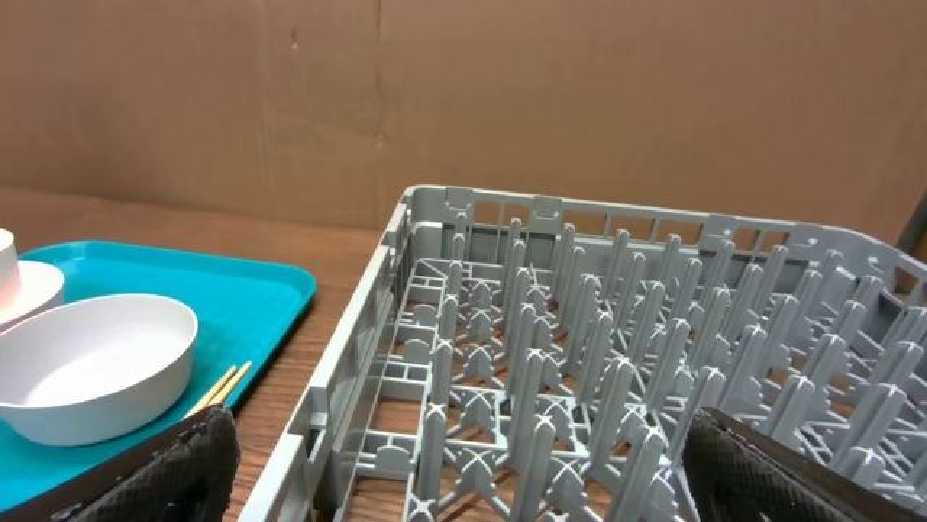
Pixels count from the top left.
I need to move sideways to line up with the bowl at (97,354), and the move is 271 mm left.
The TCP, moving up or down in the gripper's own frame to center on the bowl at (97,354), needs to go 138 mm down.
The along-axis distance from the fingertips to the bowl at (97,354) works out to 212 mm.
